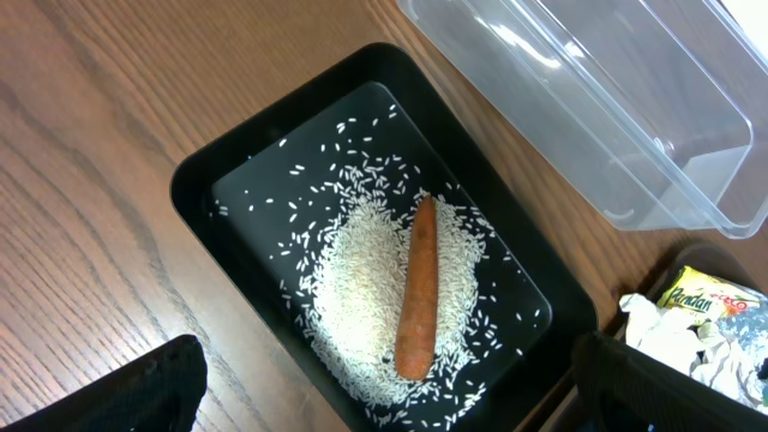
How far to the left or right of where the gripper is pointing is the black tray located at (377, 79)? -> Left: 7 millimeters.
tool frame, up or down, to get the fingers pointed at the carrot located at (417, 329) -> Down.
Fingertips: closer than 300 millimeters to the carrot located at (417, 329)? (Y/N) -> Y.
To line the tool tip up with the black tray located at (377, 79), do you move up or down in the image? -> Up.
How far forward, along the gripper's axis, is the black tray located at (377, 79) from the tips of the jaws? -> 249 millimeters.
